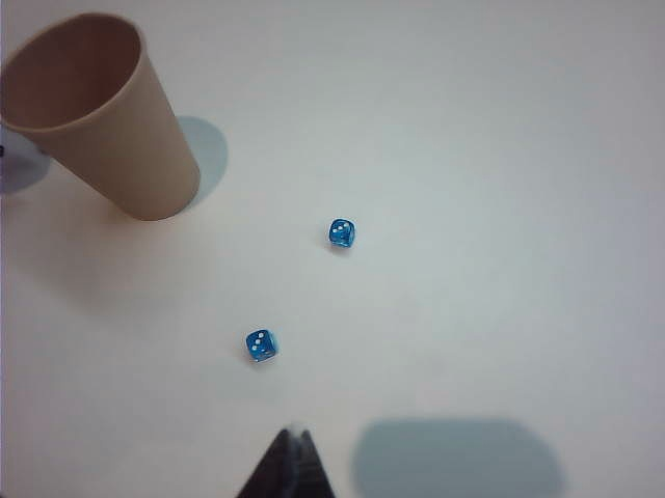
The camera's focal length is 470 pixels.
Give the horizontal offset in the image from the fingertips to the blue die at (262,344). In mm, please. Just the number. Use signs: + is right. -> -31
Say whether the arm needs to shift left or right to align with the tan paper cup at (81,90). -> left
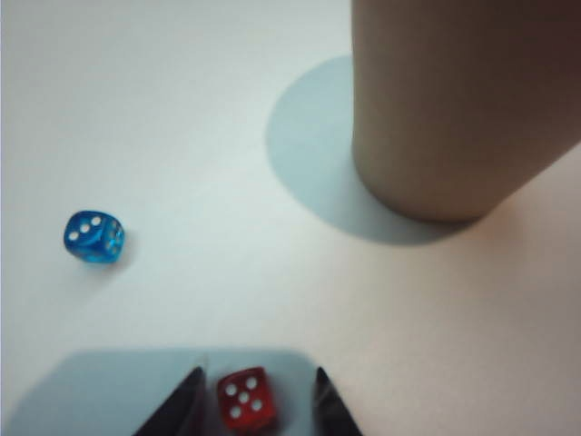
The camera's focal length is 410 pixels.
Give the horizontal offset in the image from the fingertips to the blue die at (93,233). In mm, please. Just the number. Use signs: + is right. -> -46
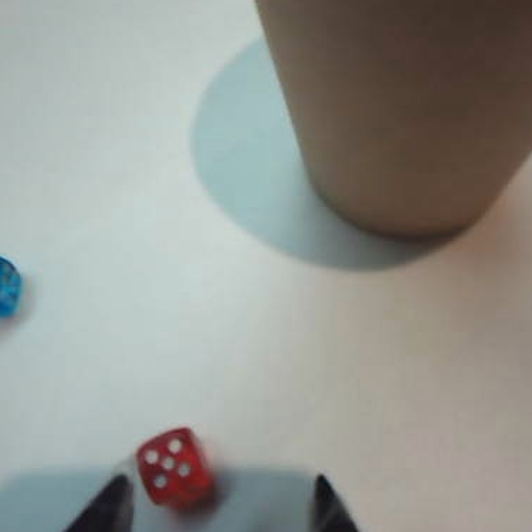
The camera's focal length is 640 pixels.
Give the horizontal offset in the image from the fingertips to the red die at (173,467). In mm, please. Just the number. Count right as positive. -> -12
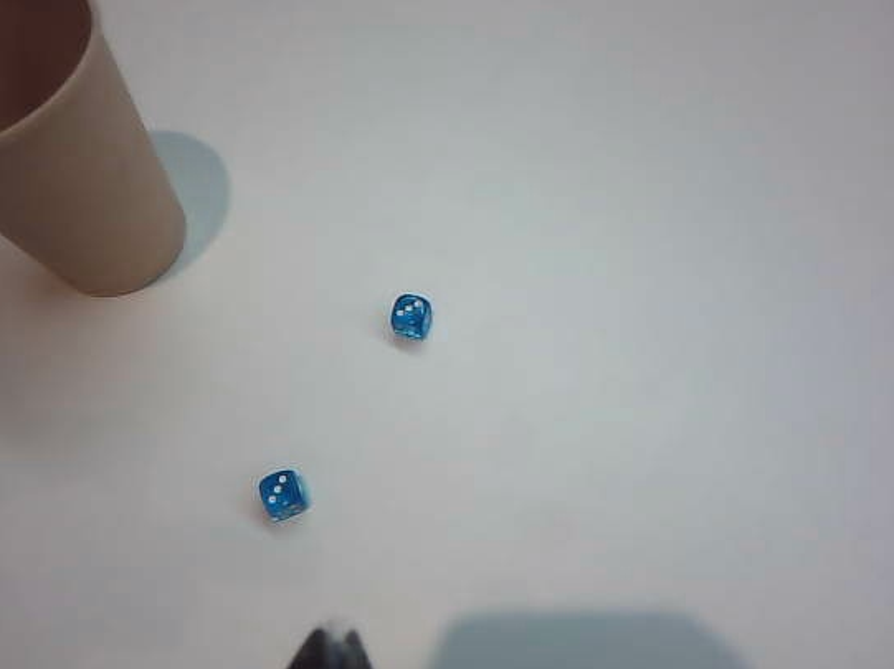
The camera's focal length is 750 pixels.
Give the horizontal offset in the image from the fingertips to the blue die at (283,489). In mm, please. Just the number. Use signs: + is right. -> -31
